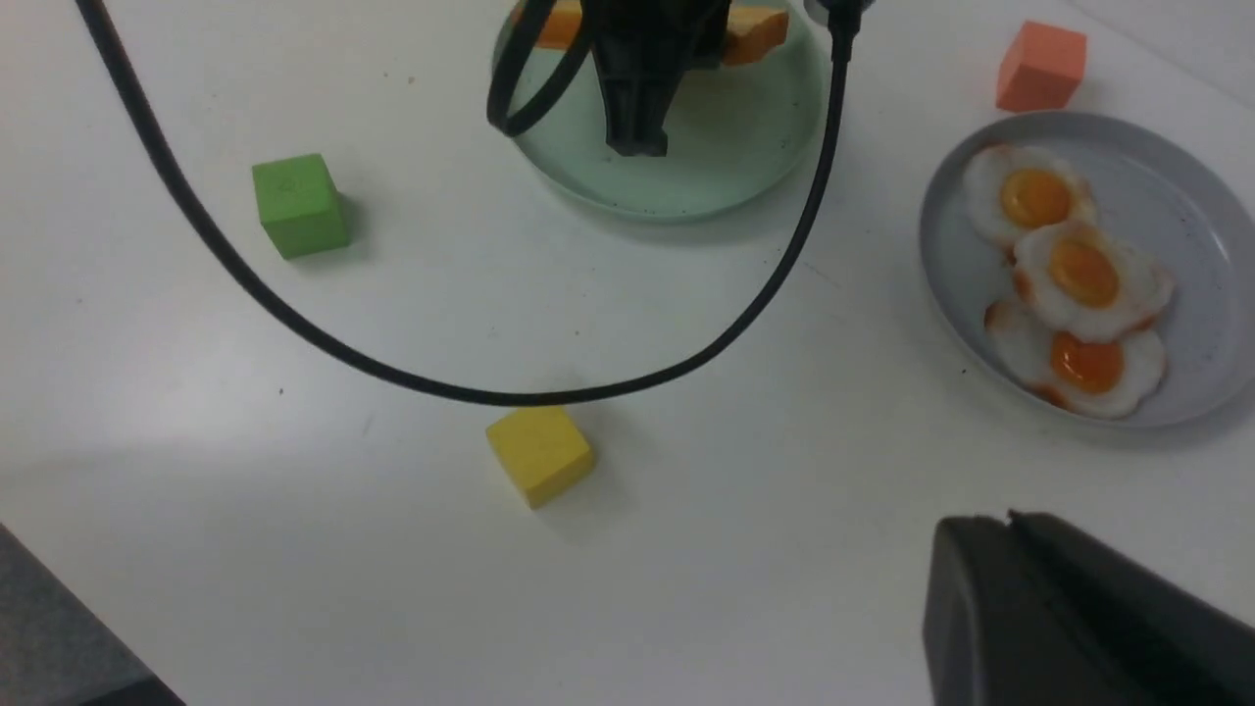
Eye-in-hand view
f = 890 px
width of one of the eggs:
8.0 centimetres
